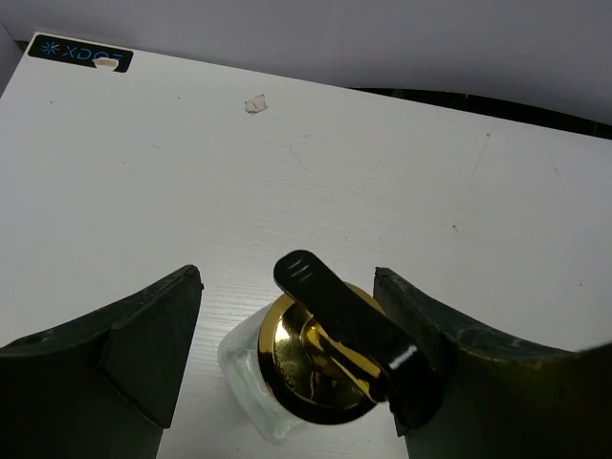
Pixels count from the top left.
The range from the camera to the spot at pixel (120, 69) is 0.43 meters.
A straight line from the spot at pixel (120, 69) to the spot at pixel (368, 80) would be 0.30 meters long.
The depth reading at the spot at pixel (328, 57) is 0.46 meters.
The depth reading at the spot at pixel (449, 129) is 0.46 meters.
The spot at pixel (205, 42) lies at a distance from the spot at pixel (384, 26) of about 0.21 meters.
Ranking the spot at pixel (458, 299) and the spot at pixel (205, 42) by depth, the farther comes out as the spot at pixel (205, 42).
